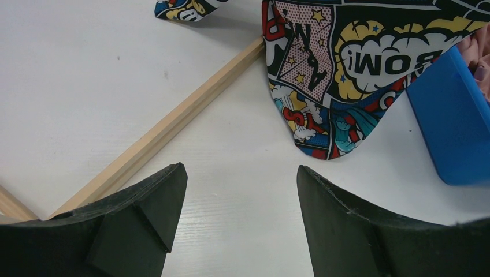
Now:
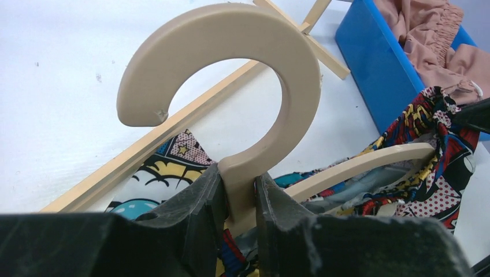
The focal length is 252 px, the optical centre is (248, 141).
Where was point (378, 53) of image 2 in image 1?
[442, 78]
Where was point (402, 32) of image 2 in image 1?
[474, 58]
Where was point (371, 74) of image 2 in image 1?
[431, 99]
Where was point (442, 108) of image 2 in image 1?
moved
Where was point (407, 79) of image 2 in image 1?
[474, 109]
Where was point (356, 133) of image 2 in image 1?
[406, 158]
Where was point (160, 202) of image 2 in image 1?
hidden
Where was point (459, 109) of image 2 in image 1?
out of view
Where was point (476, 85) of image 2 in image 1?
out of view
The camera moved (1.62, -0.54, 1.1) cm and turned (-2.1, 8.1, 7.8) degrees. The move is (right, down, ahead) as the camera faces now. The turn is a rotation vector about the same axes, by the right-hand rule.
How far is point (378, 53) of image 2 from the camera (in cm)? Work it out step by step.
Match in image 1: (442, 78)
Lens distortion: small
Corrected for the turn = (442, 78) rotated by (2.1, -8.1, -7.8) degrees = (383, 53)
Parallax in x = 383 - 378 = 5 px, too small to triangulate
Estimated depth ≈ 48.1 cm
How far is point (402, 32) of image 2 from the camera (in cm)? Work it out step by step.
Match in image 1: (474, 58)
Lens distortion: small
Corrected for the turn = (474, 58) rotated by (2.1, -8.1, -7.8) degrees = (407, 32)
Parallax in x = 407 - 402 = 5 px, too small to triangulate
Estimated depth ≈ 47.9 cm
